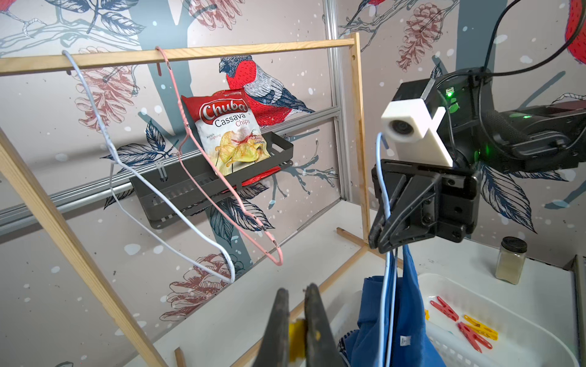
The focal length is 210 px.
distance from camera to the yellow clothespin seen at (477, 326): 448mm
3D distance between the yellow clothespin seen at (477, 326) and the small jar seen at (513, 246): 204mm
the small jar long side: 109mm
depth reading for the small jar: 495mm
